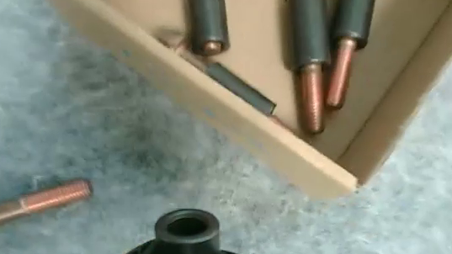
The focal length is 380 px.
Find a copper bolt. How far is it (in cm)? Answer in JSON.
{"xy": [340, 76], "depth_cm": 17.5}
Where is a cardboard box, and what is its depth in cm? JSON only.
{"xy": [422, 20], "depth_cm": 18.7}
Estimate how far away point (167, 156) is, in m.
0.184
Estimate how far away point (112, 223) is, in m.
0.180
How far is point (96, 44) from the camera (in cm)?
19.1
